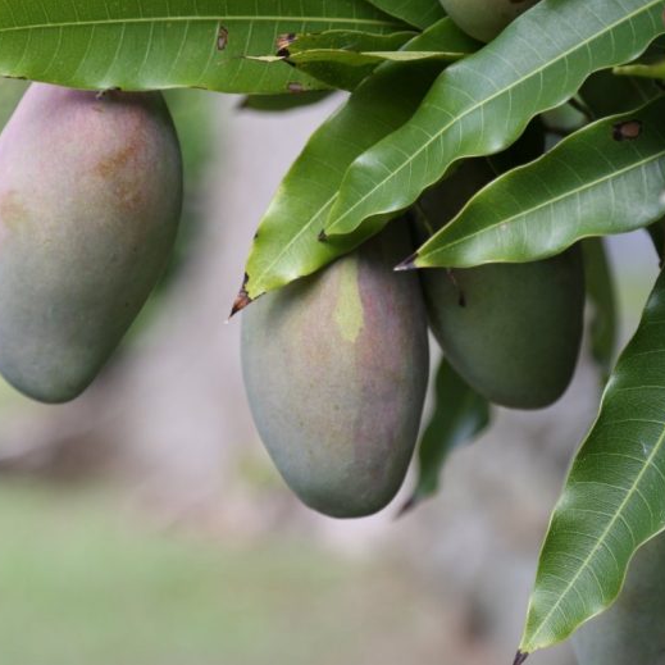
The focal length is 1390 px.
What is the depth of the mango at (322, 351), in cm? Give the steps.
Endpoints: (367, 241), (367, 517)
Actual span ~ 11.2 cm
Span in the image = 517 - 241 = 276 px
Depth = focal length * actual span / span in the image = 1390 * 11.2 / 276 = 56.4 cm
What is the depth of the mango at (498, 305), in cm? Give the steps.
Endpoints: (485, 161), (491, 403)
Actual span ~ 10.6 cm
Span in the image = sqrt((491 - 485)**2 + (403 - 161)**2) = 242 px
Depth = focal length * actual span / span in the image = 1390 * 10.6 / 242 = 60.9 cm
